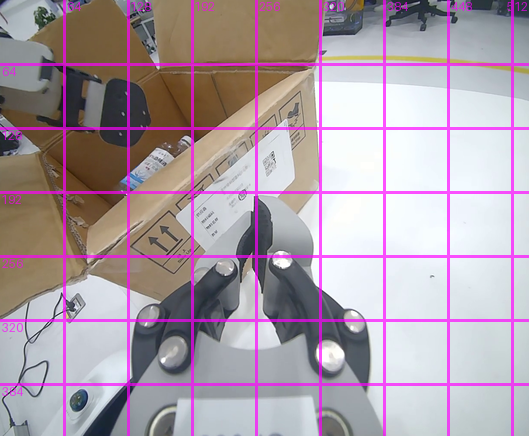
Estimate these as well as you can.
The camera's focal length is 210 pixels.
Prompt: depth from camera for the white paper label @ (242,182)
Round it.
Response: About 17 centimeters

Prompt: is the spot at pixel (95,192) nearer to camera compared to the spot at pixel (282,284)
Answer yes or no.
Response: No

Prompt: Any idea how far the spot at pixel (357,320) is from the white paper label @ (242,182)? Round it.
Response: About 13 centimeters

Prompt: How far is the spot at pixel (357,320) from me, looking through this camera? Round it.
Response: About 7 centimeters

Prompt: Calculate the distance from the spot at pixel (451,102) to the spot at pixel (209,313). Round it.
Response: About 49 centimeters

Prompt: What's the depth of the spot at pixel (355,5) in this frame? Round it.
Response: About 196 centimeters

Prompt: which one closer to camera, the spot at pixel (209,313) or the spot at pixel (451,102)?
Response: The spot at pixel (209,313)

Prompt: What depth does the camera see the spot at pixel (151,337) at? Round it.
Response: About 6 centimeters

